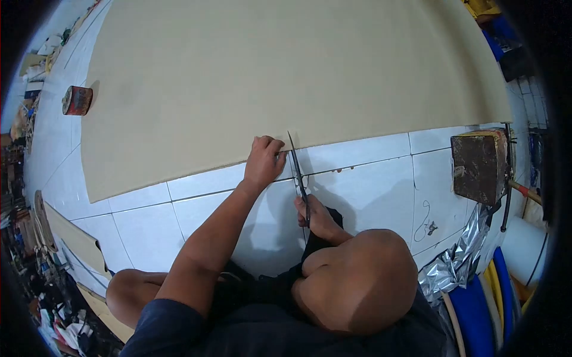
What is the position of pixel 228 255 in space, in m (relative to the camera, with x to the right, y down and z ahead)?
(-0.089, 0.142, 0.317)

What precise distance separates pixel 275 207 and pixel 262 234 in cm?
9.5

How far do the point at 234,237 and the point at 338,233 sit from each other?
22.9cm

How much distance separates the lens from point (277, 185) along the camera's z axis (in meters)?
0.505

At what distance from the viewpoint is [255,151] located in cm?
42.3

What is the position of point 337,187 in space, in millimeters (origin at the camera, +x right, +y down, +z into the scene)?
(172, 21, 494)

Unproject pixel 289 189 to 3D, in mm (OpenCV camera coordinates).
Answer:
(38, 25, 505)

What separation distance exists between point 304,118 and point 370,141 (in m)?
0.205

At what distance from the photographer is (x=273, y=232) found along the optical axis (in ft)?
1.726

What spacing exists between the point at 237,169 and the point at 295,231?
253mm

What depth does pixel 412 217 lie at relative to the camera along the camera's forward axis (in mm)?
501

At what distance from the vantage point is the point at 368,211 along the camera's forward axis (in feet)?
1.637

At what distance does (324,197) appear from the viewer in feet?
1.646

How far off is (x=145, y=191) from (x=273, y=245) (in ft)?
1.564

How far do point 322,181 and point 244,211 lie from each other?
237 millimetres

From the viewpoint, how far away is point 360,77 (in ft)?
1.276

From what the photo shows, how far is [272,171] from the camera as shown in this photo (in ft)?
1.387

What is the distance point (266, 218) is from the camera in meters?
0.520

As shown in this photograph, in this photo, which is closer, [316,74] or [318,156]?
[316,74]
